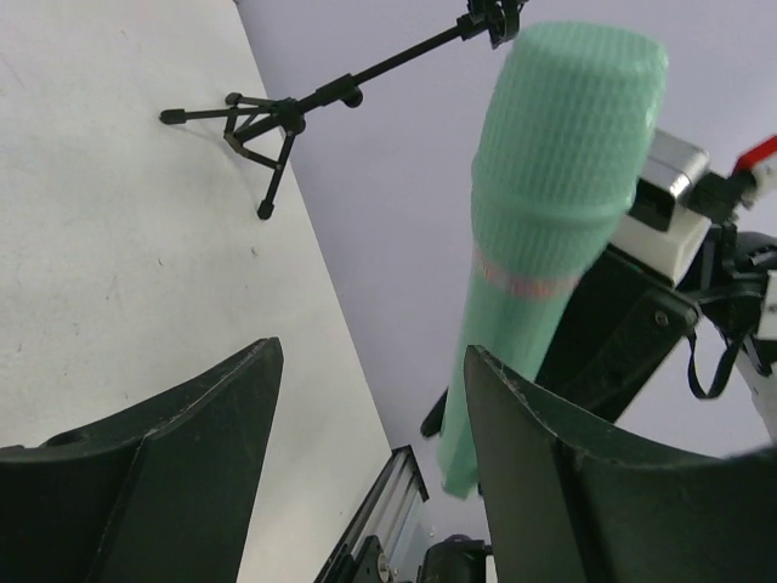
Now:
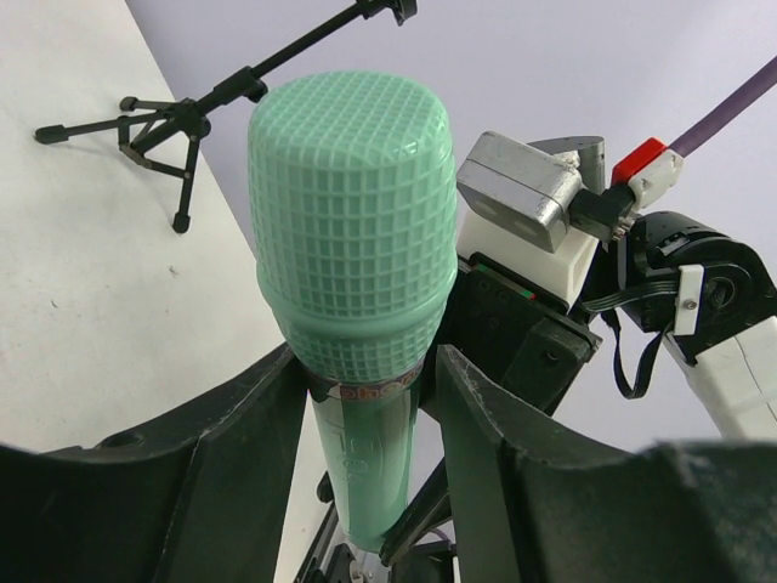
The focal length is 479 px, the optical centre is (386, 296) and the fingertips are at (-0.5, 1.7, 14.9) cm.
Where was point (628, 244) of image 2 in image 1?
[716, 250]
